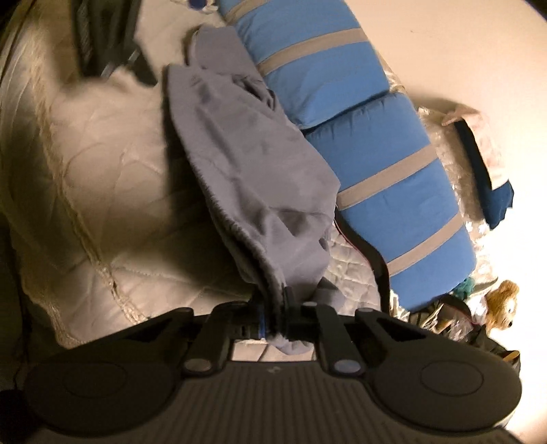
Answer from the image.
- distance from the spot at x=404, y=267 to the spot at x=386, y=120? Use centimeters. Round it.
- approx. 39 cm
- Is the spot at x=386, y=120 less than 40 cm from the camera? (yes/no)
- no
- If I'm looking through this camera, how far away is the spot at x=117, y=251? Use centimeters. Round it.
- approx. 15 cm
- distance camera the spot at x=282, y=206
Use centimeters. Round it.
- approx. 31 cm
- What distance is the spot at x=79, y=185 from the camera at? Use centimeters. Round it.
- approx. 14 cm
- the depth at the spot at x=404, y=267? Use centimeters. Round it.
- approx. 60 cm
